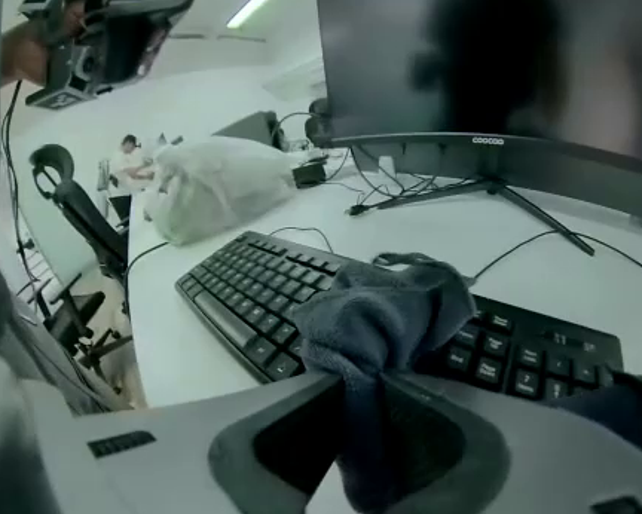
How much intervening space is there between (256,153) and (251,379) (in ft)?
1.442

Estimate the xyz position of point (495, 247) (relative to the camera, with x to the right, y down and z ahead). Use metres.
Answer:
(0.203, -0.012, 0.212)

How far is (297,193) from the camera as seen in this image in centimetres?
56.5

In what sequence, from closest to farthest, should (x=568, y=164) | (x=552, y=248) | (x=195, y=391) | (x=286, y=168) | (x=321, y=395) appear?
(x=321, y=395), (x=195, y=391), (x=552, y=248), (x=568, y=164), (x=286, y=168)

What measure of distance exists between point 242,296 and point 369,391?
0.512ft

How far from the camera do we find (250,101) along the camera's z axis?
12.599ft

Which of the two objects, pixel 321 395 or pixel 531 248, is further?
pixel 531 248

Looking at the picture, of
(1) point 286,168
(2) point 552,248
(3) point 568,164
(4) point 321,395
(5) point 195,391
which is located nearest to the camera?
(4) point 321,395

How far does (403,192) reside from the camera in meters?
0.421

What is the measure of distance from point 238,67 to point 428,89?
498.1 centimetres

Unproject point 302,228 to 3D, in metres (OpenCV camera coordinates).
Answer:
(-0.031, -0.048, 0.375)

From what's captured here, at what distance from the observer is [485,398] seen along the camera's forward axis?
0.186ft

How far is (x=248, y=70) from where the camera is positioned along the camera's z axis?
3.656 m

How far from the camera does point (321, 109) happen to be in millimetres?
1649

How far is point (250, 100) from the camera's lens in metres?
3.839

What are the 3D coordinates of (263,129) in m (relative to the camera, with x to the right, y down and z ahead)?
(-0.229, -0.474, 0.792)

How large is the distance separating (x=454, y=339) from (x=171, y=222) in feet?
1.556

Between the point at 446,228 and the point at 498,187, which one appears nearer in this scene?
the point at 446,228

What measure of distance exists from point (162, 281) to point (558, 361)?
46.6cm

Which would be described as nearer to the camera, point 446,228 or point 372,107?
point 446,228

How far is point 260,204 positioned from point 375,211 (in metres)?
0.248

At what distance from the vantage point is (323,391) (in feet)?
0.268

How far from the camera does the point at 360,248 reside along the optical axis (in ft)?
0.922
